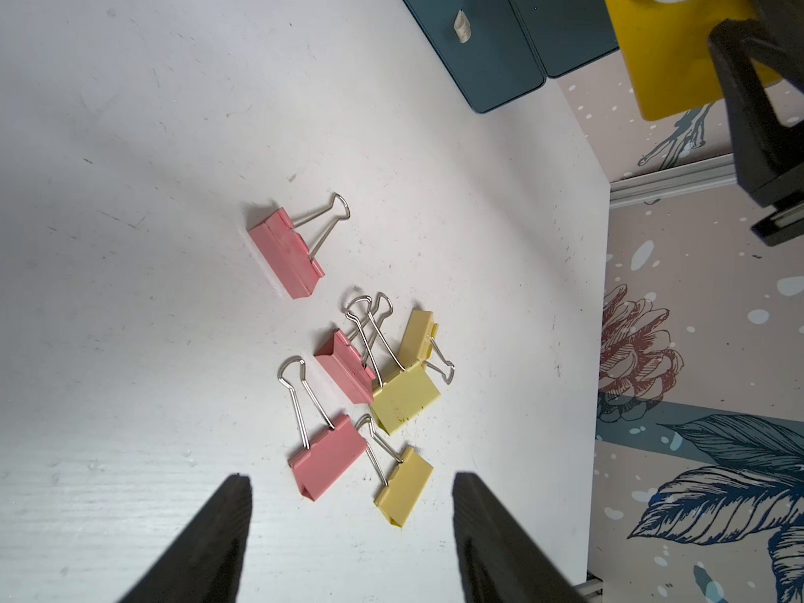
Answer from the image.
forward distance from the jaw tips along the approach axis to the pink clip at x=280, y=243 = 5.3 in
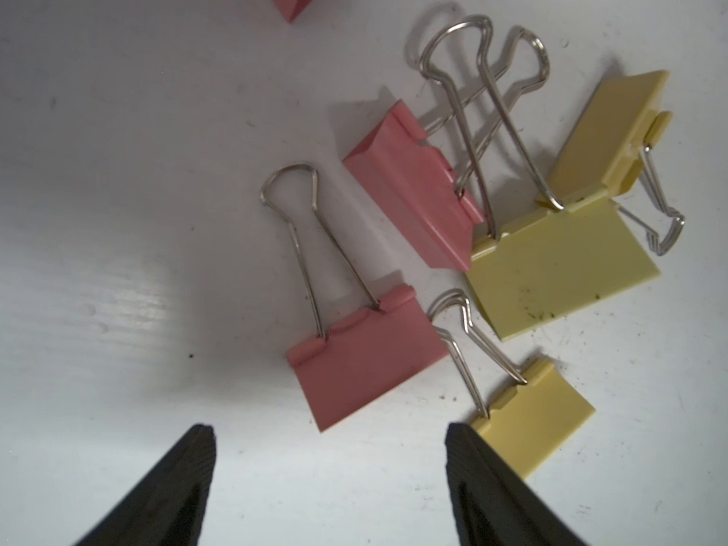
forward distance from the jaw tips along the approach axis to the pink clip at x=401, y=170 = 1.3 in
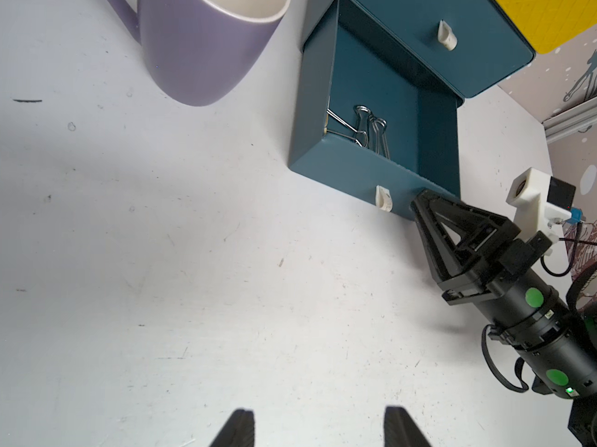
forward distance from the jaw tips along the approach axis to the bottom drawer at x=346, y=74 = 13.7 in
